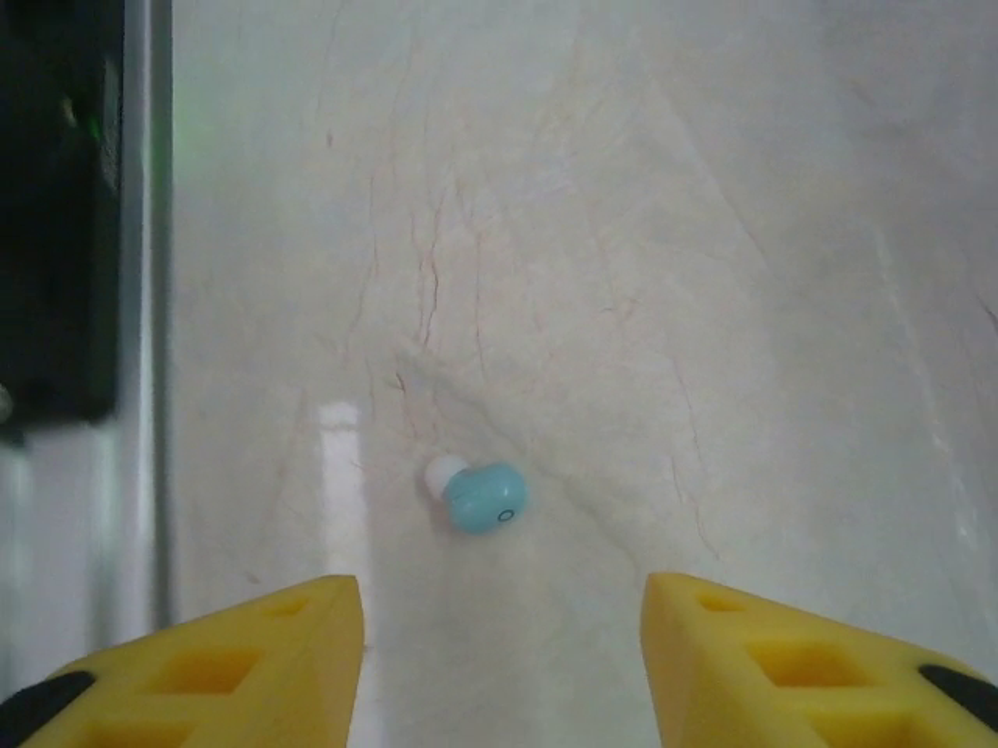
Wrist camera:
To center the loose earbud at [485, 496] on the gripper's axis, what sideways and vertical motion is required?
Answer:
Move the gripper 0.003 metres to the left and 0.022 metres down.
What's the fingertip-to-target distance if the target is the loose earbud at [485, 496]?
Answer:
Estimated at 0.060 metres.
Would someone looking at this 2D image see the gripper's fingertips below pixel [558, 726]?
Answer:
No.
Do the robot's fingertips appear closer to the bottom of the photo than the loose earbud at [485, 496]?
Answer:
Yes.
